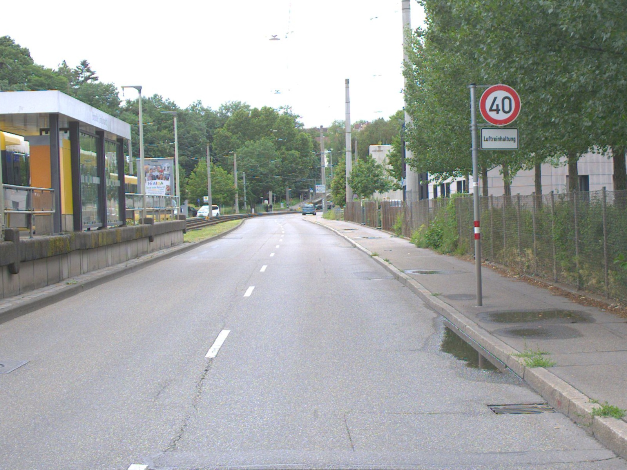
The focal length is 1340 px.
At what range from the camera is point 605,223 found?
19.9 metres

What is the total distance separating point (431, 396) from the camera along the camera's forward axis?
463 inches

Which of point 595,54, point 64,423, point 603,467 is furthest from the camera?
point 595,54

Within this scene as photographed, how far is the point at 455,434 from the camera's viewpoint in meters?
9.67

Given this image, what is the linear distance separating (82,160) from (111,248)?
9.58ft

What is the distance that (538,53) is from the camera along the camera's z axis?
17411 mm

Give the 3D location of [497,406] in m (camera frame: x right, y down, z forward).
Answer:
(1.51, 1.40, 11.05)

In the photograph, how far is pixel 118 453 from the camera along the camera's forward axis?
8841 millimetres

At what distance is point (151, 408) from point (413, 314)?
9776 millimetres

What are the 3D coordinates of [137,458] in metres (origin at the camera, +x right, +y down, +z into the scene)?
(-1.15, 1.44, 8.74)

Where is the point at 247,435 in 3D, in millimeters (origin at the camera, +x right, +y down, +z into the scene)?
(-473, 1428, 9610)

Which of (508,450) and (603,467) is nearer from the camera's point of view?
(603,467)

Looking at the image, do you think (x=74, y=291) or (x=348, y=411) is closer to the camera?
(x=348, y=411)

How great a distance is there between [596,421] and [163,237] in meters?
31.8

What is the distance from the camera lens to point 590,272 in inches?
833

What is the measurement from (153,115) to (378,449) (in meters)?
32.3

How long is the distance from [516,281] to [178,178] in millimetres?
28321

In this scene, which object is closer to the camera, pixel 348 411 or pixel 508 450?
pixel 508 450

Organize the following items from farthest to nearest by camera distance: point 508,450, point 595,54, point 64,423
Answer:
point 595,54, point 64,423, point 508,450

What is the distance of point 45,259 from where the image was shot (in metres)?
22.9

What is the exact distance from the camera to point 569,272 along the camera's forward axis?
75.9 ft

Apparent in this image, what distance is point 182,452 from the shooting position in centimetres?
892

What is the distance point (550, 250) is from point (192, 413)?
598 inches
